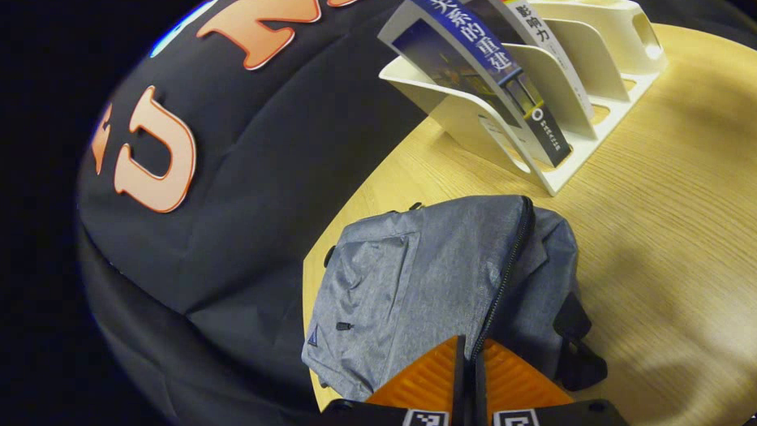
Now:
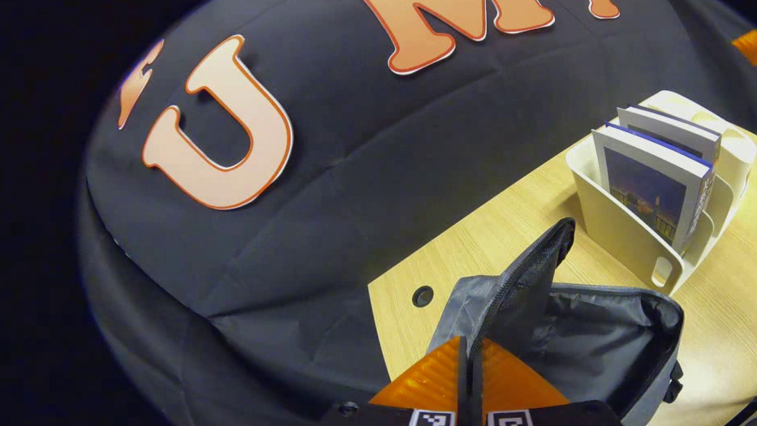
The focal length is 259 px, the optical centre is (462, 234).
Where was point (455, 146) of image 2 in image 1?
[324, 107]
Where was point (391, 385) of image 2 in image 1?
on the gripper
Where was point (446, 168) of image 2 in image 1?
[324, 129]
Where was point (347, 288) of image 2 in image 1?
[288, 266]
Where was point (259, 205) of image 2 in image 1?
[189, 201]
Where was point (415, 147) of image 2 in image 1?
[287, 118]
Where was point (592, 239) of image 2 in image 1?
[471, 153]
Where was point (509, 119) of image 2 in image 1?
[372, 68]
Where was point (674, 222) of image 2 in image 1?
[472, 64]
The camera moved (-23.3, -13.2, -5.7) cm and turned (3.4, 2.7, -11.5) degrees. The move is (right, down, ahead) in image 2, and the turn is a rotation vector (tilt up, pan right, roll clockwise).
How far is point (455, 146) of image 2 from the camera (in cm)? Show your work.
In image 1: (324, 107)
Lens distortion: too large to triangulate
Depth ≈ 49.4 cm
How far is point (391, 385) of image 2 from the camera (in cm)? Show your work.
In image 1: it moves with the camera, so can't triangulate
Depth ≈ 8.5 cm
